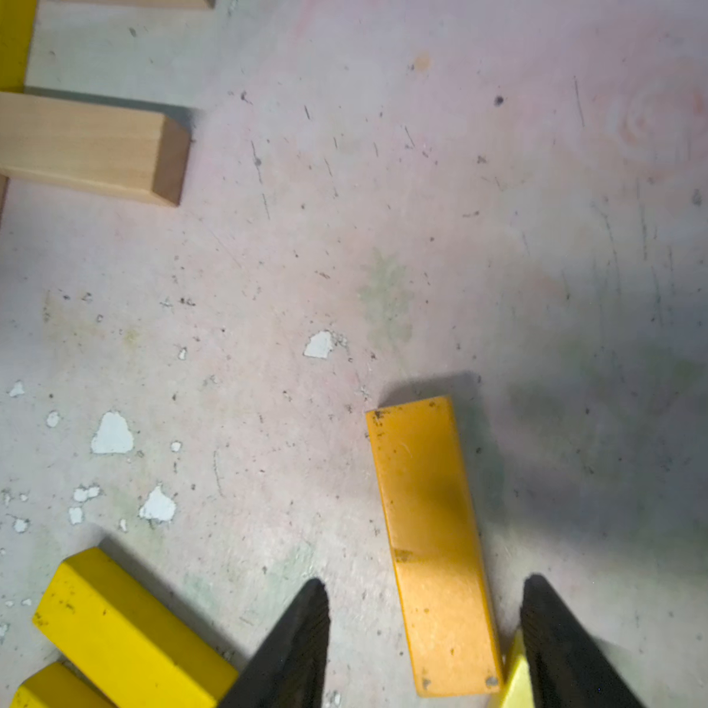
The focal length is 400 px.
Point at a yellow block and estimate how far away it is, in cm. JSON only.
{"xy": [428, 502], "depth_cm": 13.2}
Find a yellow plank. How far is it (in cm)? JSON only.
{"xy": [136, 652], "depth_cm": 15.1}
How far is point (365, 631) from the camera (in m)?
0.15
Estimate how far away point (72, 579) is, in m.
0.16
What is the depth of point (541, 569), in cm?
14.0
